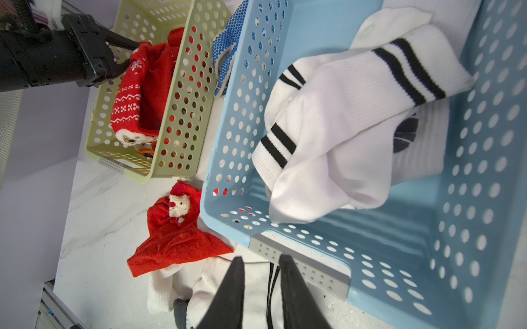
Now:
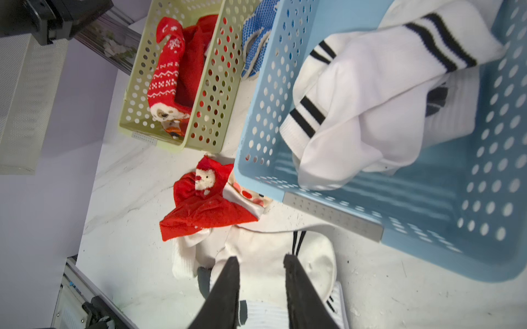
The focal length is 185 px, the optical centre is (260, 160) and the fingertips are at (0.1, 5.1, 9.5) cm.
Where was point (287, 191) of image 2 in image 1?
[253, 236]
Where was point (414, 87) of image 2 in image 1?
[383, 122]
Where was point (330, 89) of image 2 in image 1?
[297, 121]
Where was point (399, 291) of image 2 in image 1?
out of view
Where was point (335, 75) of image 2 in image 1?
[301, 108]
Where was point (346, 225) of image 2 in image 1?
[311, 279]
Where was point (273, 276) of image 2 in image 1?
[248, 313]
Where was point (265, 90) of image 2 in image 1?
[232, 119]
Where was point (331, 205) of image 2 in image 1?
[301, 248]
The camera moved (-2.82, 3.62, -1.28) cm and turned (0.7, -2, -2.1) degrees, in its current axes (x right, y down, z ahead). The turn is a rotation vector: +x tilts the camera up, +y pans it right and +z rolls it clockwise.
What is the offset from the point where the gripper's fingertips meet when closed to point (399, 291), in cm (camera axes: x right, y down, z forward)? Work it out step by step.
In image 1: out of view, so can't triangulate
Depth ≈ 18.7 cm
Right of the camera ≈ 14.1 cm
Down from the camera ≈ 12.4 cm
Offset = (right, down, depth) − fingertips = (14.1, 12.4, 18.7) − (0.1, 5.1, 9.5) = (14.0, 7.3, 9.2) cm
Between the fingers? no
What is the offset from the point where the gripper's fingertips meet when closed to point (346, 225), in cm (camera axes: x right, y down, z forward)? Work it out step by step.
In image 1: (311, 279)
Lens distortion: small
Without the rotation = (311, 279) rotated by (-0.7, 2, 2.1) degrees = (314, 285)
Parallax in y = 285 − 225 = 60 px
Pixels from centre = 285 − 160 = 125 px
Depth = (focal length × move down − pixels from centre × move ahead) ÷ parallax = (185 × 3.62 − 125 × (-1.28)) ÷ 60 = (669.7 − (-160)) ÷ 60 = 829.7 ÷ 60 = 13.8 cm
Right of the camera ≈ 6.5 cm
Down from the camera ≈ 4.5 cm
Offset = (right, down, depth) − fingertips = (6.5, 4.5, 13.8) − (0.1, 5.1, 9.5) = (6.4, -0.6, 4.3) cm
Between the fingers? no
